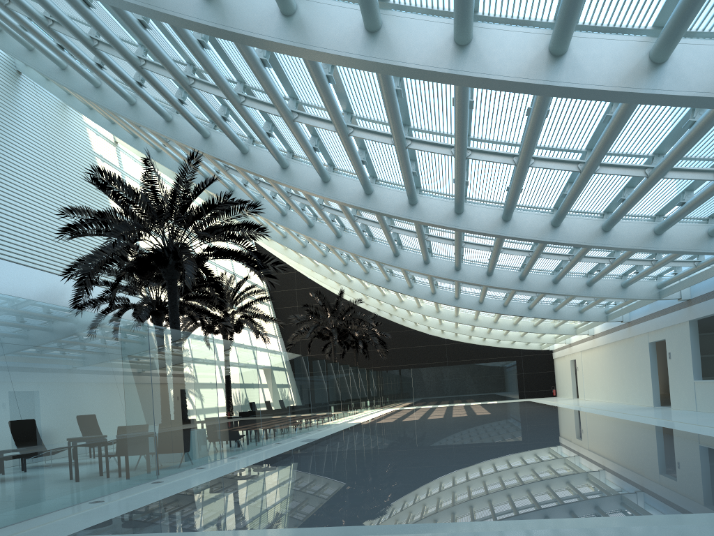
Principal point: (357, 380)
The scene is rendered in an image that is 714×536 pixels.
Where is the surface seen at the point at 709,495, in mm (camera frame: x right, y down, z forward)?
(3499, 1130, 6034)

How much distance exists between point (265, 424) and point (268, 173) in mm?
6497

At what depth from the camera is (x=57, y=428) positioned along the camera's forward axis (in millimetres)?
7803

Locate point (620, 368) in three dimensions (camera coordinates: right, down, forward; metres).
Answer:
(10.96, -0.54, 25.24)

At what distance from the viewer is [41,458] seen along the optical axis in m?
7.46

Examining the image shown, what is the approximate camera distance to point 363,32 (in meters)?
6.40

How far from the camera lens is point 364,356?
43866mm

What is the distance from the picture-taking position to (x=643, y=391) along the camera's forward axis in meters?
22.3

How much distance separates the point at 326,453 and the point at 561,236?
6586mm

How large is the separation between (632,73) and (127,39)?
8327 mm

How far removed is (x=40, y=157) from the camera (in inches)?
810

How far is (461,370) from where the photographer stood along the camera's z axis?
41475 mm

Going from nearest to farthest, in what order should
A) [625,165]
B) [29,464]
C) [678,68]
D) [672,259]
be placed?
[678,68]
[29,464]
[625,165]
[672,259]

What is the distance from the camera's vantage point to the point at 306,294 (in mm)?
44612

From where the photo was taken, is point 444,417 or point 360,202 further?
point 444,417

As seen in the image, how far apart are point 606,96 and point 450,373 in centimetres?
3577

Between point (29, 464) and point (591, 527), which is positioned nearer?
point (591, 527)

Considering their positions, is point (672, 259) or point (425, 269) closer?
point (672, 259)

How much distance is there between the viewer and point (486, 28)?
6.20 metres

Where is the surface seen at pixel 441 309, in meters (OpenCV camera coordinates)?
(4.21, -3.59, 30.44)

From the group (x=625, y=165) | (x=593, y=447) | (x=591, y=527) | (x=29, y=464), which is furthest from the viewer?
(x=593, y=447)

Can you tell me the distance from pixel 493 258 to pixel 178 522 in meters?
11.7

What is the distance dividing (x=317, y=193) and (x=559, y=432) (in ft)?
25.5
